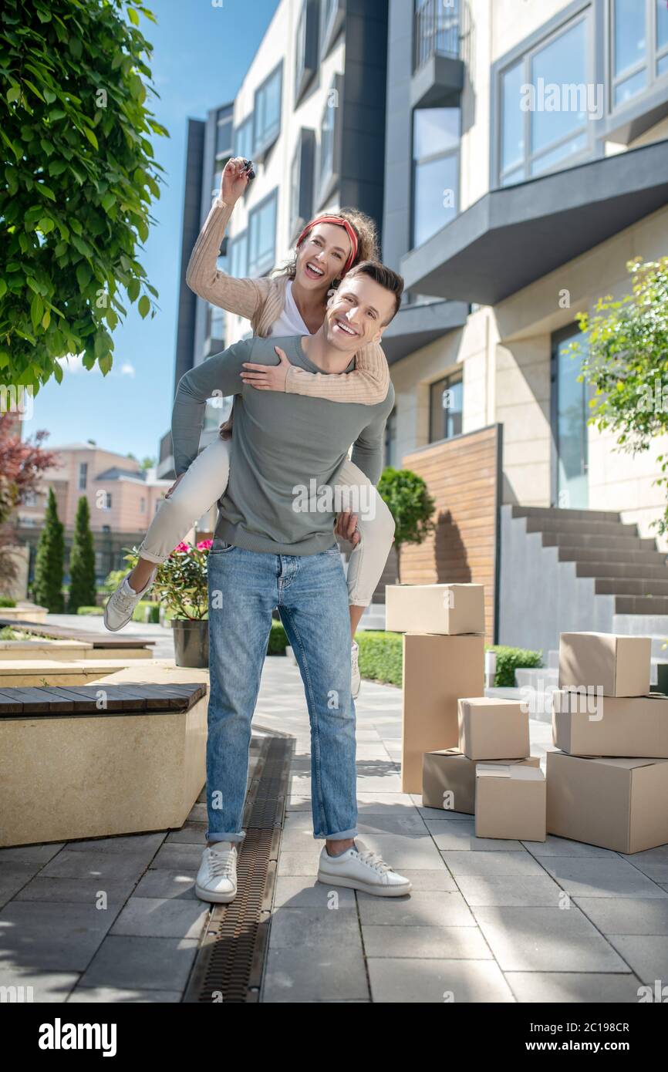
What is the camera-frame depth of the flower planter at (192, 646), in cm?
483.2
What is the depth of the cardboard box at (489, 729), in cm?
370.3
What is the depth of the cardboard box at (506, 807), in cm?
335.4
